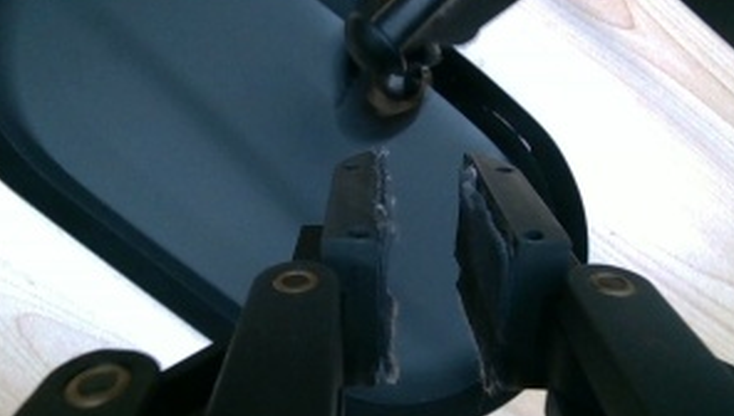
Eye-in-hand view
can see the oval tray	True.
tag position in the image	No tag visible.
